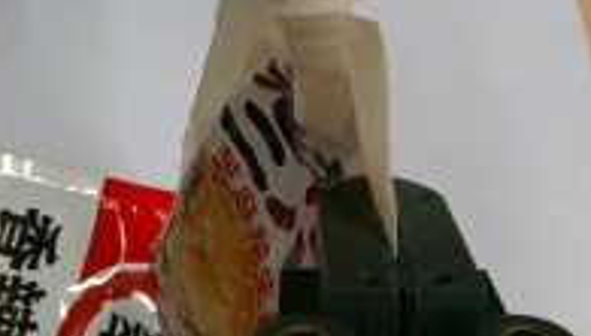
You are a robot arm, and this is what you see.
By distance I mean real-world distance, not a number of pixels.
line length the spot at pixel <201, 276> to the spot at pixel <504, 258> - 244 mm
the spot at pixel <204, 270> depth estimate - 167 mm
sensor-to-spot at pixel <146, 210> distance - 296 mm
